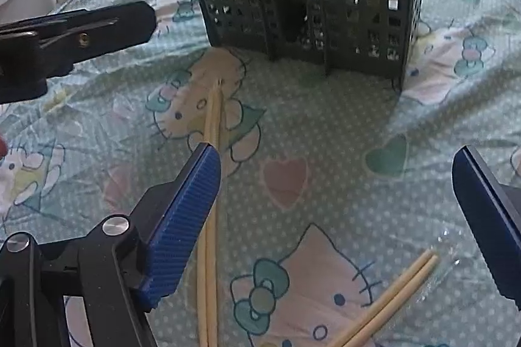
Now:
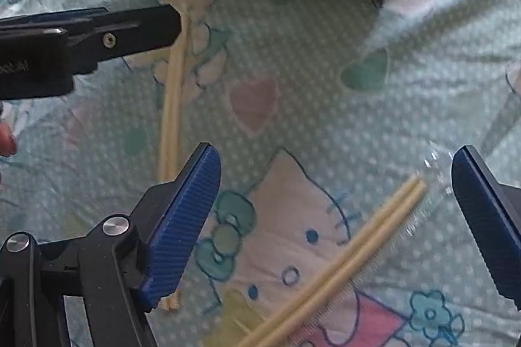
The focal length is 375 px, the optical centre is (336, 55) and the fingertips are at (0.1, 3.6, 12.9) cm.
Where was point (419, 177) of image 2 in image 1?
[432, 251]
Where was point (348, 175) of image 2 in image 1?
[371, 248]
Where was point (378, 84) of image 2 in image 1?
[398, 168]
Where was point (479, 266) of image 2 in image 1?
[480, 324]
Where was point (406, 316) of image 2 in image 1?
out of view
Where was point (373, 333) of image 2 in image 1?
out of view
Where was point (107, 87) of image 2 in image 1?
[143, 153]
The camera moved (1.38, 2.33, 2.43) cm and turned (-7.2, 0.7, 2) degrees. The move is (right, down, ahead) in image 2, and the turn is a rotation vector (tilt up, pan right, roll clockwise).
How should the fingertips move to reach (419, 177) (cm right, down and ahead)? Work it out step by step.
Same point in image 1: (432, 251)
Lens distortion: too large to triangulate
Depth ≈ 16.2 cm
Right of the camera ≈ 3.8 cm
Down from the camera ≈ 5.6 cm
From the fingertips = (right, down, depth) - fingertips = (3.8, 5.6, 16.2) - (0.1, 3.6, 12.9) = (3.7, 2.0, 3.3) cm
If I closed now, would that point be between the fingertips? no
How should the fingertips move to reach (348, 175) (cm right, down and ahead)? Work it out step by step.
Same point in image 1: (371, 248)
Lens distortion: too large to triangulate
Depth ≈ 16.8 cm
Right of the camera ≈ 0.5 cm
Down from the camera ≈ 5.6 cm
From the fingertips = (right, down, depth) - fingertips = (0.5, 5.6, 16.8) - (0.1, 3.6, 12.9) = (0.4, 2.0, 3.9) cm
If I closed now, would that point be between the fingertips? no
